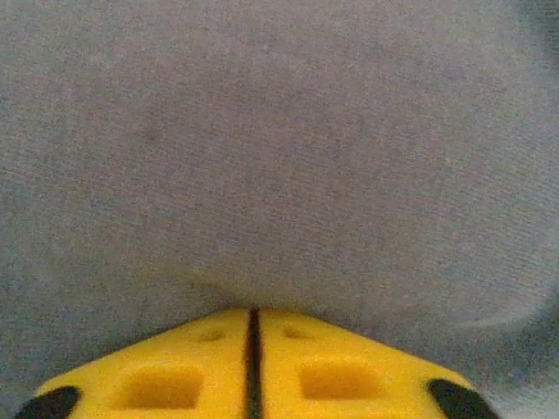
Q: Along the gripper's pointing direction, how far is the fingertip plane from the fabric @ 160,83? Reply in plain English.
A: Moving straight along its axis, the tool tip reaches the level of the fabric @ 160,83 after 0.5 centimeters.
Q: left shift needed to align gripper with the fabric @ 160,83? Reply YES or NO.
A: YES.
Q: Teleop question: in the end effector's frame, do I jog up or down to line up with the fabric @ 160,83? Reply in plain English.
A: In the gripper's frame, pointing straight at the fabric @ 160,83 requires the gripper to move up.
